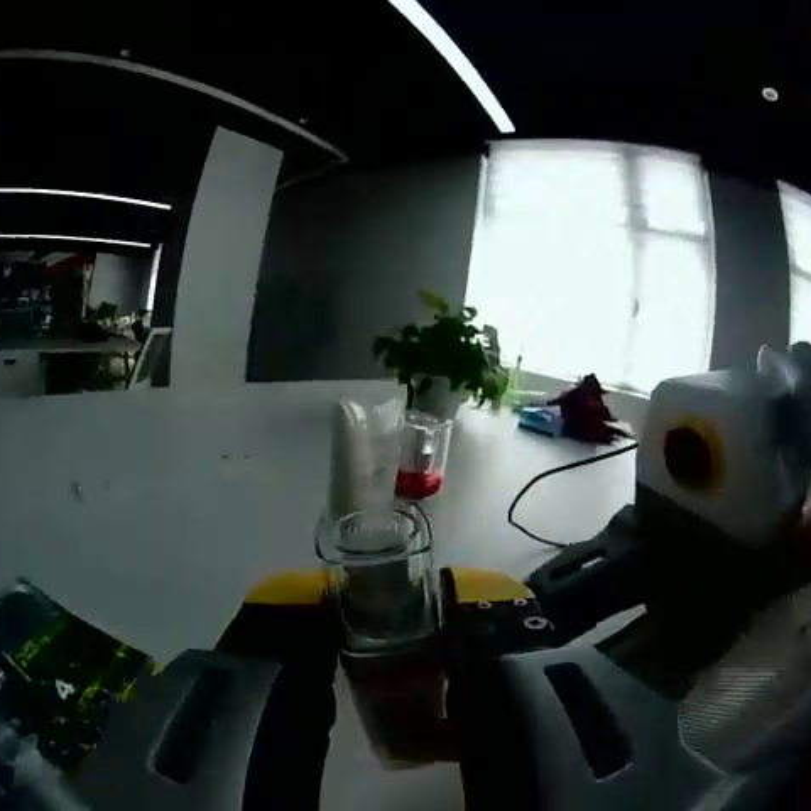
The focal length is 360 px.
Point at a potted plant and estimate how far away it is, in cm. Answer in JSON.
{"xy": [445, 359], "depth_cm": 93.5}
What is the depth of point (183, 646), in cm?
17.4
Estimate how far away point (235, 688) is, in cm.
4.9
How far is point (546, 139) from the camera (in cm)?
198.3
